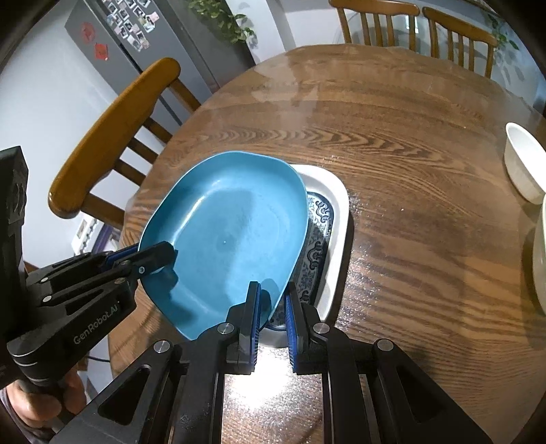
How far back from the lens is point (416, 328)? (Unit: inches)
4.5 in

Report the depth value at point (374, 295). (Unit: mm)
135 mm

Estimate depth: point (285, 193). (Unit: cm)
14.5 cm

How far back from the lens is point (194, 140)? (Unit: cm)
29.2 cm

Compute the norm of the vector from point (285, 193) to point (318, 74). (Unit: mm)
295 mm

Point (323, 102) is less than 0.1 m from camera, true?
no

